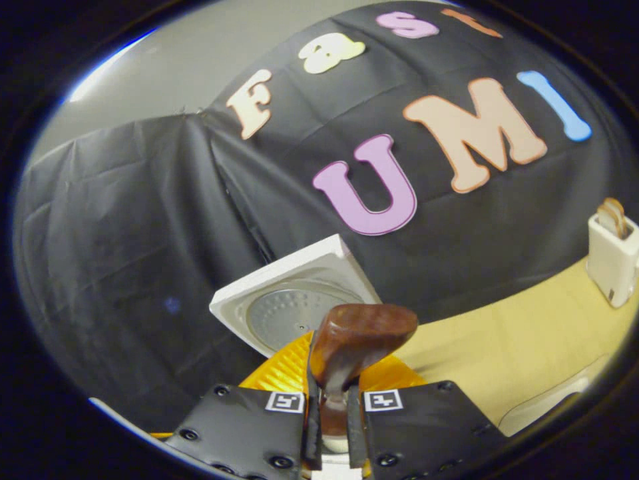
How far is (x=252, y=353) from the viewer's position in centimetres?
68.5

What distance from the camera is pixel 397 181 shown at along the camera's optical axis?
1.657 feet

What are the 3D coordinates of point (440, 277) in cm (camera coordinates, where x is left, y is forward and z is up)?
(-35.1, 54.0, -12.3)

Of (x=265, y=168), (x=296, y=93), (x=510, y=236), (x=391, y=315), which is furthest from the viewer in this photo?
(x=265, y=168)

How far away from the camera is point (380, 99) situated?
439 mm

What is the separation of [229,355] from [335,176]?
765 millimetres

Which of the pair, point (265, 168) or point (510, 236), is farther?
point (265, 168)

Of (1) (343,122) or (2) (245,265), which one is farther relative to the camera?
(2) (245,265)

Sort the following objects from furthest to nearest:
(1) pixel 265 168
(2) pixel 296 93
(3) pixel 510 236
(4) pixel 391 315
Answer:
(1) pixel 265 168, (2) pixel 296 93, (3) pixel 510 236, (4) pixel 391 315

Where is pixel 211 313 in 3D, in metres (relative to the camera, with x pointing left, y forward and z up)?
(0.386, 0.645, -0.289)

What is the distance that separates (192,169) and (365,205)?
0.725 m

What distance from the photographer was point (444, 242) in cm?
50.5

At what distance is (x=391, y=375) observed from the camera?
3.03 inches

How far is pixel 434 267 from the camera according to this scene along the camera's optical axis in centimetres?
53.9

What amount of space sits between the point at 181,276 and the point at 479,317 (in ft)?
3.004

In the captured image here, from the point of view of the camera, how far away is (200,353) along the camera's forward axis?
21.14 inches

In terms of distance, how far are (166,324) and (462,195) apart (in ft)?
3.145

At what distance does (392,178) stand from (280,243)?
1.390 ft

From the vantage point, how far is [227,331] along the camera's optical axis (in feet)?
2.166

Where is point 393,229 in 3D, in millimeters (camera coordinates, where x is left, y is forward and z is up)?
(-200, 553, 32)

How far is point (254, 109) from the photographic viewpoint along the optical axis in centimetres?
61.3

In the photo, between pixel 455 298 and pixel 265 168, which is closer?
pixel 455 298

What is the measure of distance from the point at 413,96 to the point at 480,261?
55.1 cm
